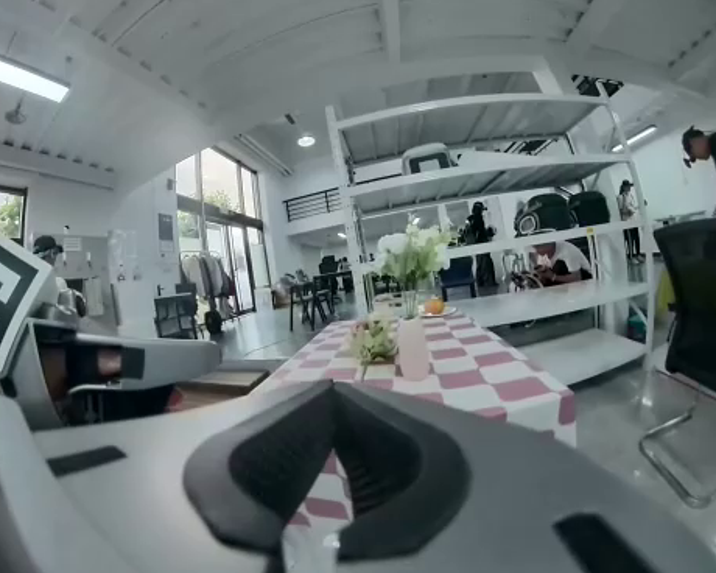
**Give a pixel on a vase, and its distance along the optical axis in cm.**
413,348, 45 cm

